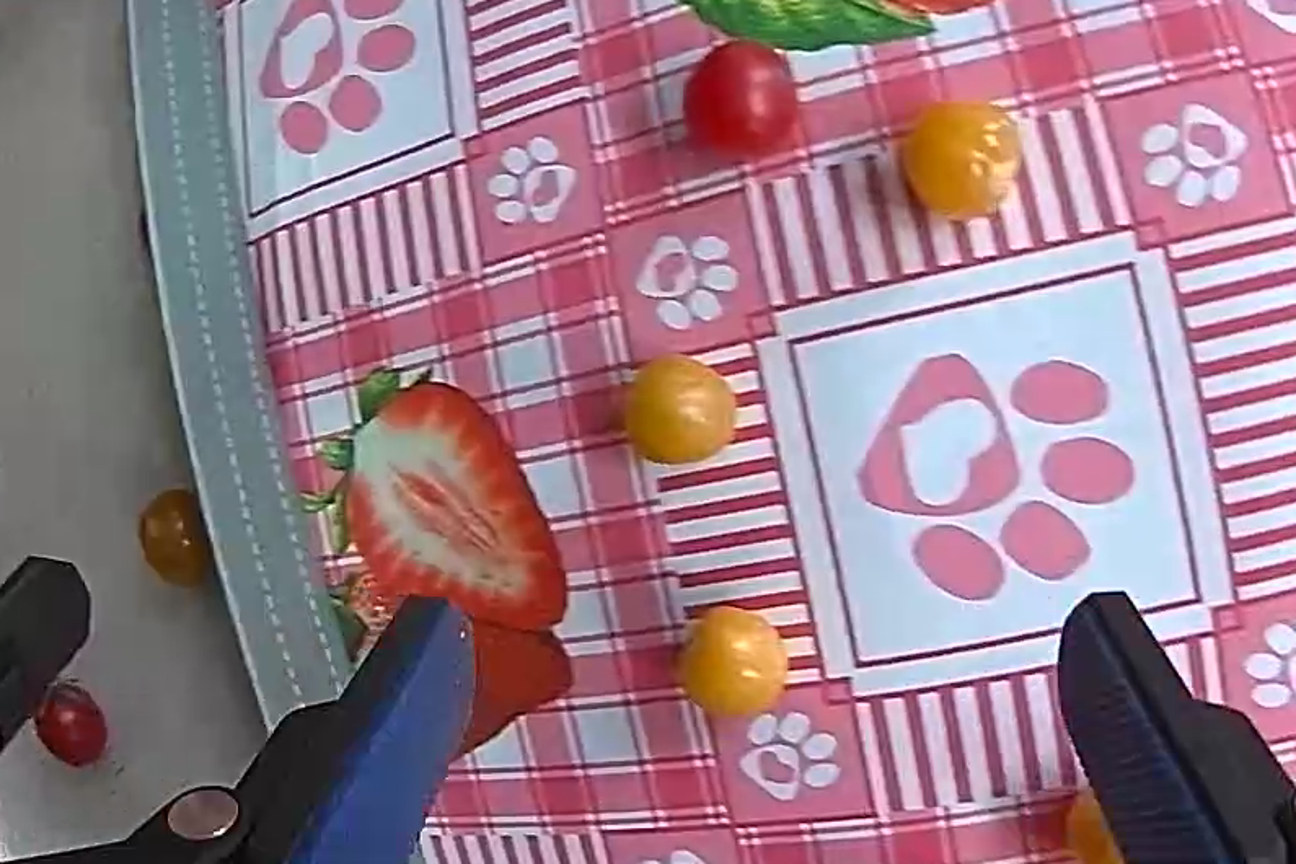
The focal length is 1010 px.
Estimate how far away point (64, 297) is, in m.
0.24
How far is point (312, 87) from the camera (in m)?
0.22
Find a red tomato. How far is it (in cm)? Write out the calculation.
Location: (739, 98)
Opposite edges: (741, 41), (741, 163)
Size in the image = 163 - 41 = 122 px
Physical size ≈ 2.2 cm
Distance = focal length · physical size / size in the image = 1010 · 2.2 / 122 = 18.2 cm
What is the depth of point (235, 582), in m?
0.18
